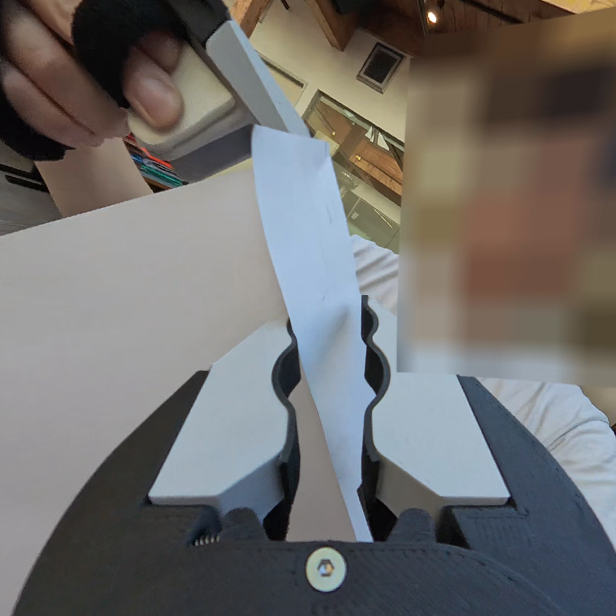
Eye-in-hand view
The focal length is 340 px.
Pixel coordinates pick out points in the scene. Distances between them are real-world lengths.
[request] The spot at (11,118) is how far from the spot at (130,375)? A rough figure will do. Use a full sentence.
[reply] The actual distance between the spot at (130,375) and the spot at (11,118) is close to 5 inches.
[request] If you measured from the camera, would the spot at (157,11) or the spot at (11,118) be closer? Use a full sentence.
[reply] Between the spot at (157,11) and the spot at (11,118), the one that comes first in depth is the spot at (157,11).
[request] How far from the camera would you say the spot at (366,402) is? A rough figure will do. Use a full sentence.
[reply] From the viewpoint of this photo, the spot at (366,402) is 6 inches away.
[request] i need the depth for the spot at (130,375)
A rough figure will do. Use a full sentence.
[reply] The estimated depth of the spot at (130,375) from the camera is 6 inches.
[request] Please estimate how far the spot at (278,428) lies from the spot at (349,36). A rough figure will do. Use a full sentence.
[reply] The straight-line distance between the spot at (278,428) and the spot at (349,36) is 207 inches.
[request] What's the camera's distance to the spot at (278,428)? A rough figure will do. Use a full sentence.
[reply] The distance from the camera to the spot at (278,428) comes out to 3 inches.
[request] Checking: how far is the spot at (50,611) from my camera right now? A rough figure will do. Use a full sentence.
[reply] From the viewpoint of this photo, the spot at (50,611) is 2 inches away.
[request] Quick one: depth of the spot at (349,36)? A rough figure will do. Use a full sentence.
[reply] In this image, the depth of the spot at (349,36) is roughly 166 inches.
